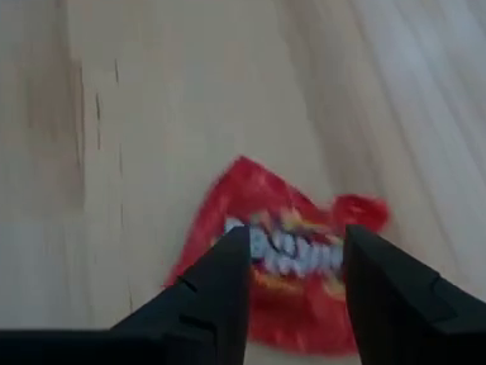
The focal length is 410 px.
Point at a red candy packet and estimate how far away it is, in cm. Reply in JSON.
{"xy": [299, 313], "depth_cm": 15.7}
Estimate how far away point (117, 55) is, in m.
0.20
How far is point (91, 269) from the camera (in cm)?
15.9
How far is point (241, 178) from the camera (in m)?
0.17
